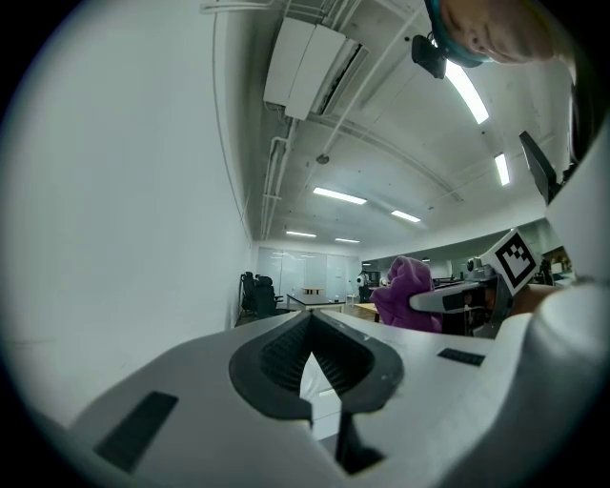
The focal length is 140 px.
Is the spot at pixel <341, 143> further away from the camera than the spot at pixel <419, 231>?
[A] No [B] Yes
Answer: [A]
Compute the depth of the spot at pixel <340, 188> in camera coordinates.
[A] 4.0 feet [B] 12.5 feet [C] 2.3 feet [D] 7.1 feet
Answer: [B]
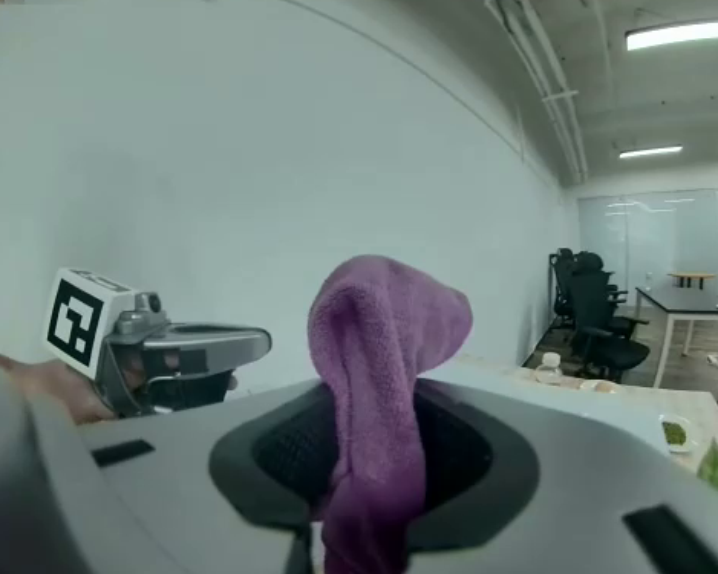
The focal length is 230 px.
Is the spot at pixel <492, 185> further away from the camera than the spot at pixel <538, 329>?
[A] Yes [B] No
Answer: [B]
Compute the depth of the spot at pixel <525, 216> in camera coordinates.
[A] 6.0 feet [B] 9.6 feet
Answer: [A]
